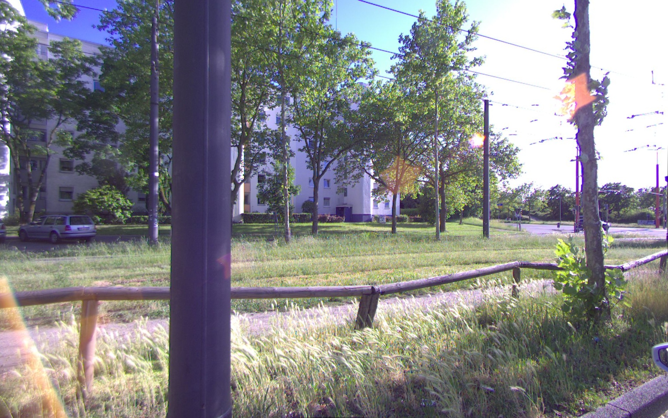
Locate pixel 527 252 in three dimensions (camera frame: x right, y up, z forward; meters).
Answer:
(7.22, -1.48, 12.94)

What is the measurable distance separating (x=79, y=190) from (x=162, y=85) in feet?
139

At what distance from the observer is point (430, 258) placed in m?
10.4

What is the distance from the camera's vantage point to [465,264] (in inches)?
374

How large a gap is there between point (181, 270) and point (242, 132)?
15.1 metres

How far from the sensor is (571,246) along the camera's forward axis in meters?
4.40

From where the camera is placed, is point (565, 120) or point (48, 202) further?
point (48, 202)

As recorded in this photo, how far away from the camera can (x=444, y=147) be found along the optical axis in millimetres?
31888

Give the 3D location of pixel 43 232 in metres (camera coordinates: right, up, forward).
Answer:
(-15.18, -1.05, 17.73)

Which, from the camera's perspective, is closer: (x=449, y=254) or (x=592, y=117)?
(x=592, y=117)

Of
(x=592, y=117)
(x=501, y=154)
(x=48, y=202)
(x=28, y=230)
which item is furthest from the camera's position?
(x=48, y=202)

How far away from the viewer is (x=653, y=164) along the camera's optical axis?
185 ft

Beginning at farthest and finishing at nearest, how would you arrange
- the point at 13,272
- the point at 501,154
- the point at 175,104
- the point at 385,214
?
the point at 385,214, the point at 501,154, the point at 13,272, the point at 175,104

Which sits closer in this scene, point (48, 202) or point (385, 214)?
point (48, 202)

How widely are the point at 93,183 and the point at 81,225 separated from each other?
2230 centimetres

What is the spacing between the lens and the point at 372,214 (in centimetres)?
5386

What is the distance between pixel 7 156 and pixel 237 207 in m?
20.7

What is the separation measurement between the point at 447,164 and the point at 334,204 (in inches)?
908

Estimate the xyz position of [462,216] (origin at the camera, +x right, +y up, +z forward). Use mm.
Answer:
(23814, -832, 64500)

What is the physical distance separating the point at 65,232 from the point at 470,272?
62.7 feet

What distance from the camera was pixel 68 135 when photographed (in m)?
28.7

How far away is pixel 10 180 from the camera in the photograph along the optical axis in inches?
1232

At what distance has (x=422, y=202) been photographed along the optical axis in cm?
4856
